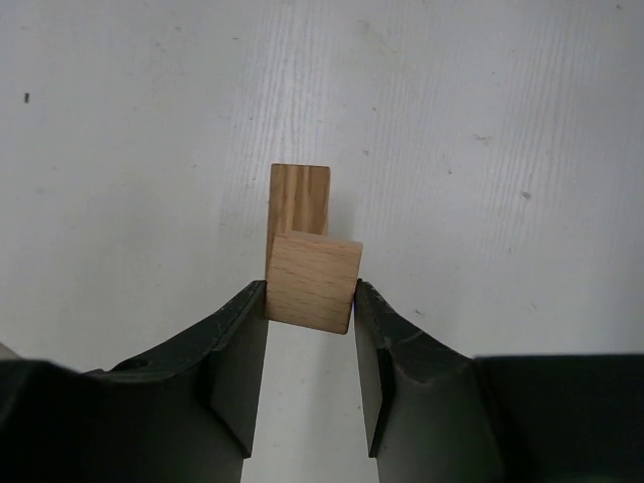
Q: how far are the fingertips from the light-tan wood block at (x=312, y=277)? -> 2.0 centimetres
